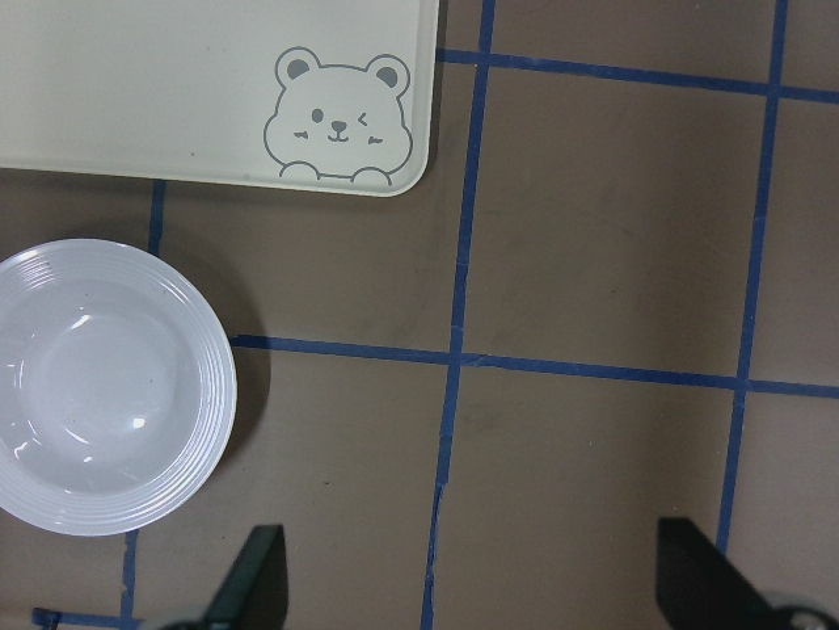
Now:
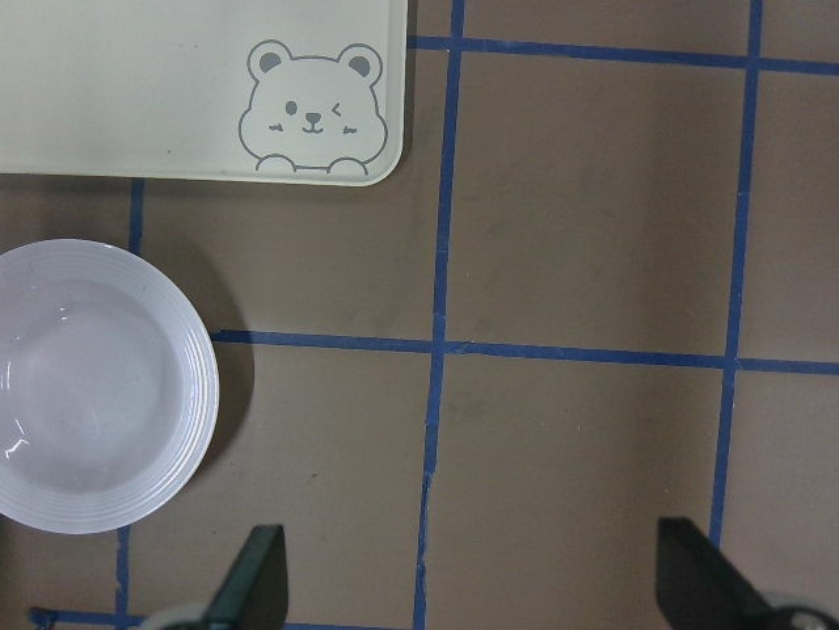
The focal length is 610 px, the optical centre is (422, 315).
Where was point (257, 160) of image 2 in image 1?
[281, 166]
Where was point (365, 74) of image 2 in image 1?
[392, 85]
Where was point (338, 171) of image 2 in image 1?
[362, 180]
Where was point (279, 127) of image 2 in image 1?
[305, 135]
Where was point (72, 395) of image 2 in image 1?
[85, 396]
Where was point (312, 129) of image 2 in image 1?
[337, 137]
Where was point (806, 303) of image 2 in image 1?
[817, 328]
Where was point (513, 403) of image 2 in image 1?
[527, 417]
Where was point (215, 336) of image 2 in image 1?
[233, 341]
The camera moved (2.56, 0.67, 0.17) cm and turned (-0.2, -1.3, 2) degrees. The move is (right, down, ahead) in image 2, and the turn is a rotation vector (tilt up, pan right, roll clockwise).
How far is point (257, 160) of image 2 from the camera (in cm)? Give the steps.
Same point in image 1: (281, 166)
Lens distortion: small
Corrected for the turn = (281, 166) rotated by (0.2, 1.3, -2) degrees = (290, 169)
Parallax in x = 290 - 257 = 33 px
Pixels from centre = 290 - 422 = -132 px
Depth = (focal length × move right - pixels from centre × move ahead) / parallax = (610 × 2.56 - (-132) × 0.17) / 33 = (1561.6 - (-22.44)) / 33 = 1584.04 / 33 = 48.0 cm
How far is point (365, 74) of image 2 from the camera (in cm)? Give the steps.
Same point in image 1: (392, 85)
Lens distortion: small
Corrected for the turn = (392, 85) rotated by (0.2, 1.3, -2) degrees = (398, 84)
Parallax in x = 398 - 365 = 33 px
Pixels from centre = 398 - 422 = -24 px
Depth = (focal length × move right - pixels from centre × move ahead) / parallax = (610 × 2.56 - (-24) × 0.17) / 33 = (1561.6 - (-4.08)) / 33 = 1565.68 / 33 = 47.4 cm
